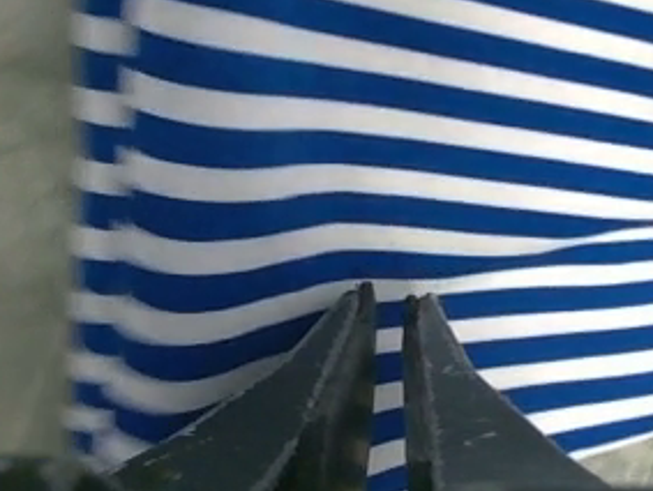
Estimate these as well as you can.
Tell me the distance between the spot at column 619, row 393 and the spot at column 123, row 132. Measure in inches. 5.0 in
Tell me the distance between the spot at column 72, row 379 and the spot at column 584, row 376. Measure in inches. 4.2 in
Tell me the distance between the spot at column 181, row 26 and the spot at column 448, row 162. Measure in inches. 2.1 in
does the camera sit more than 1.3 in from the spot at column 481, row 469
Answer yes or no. yes
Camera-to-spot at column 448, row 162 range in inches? 6.2 in
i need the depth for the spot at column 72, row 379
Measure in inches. 5.6 in
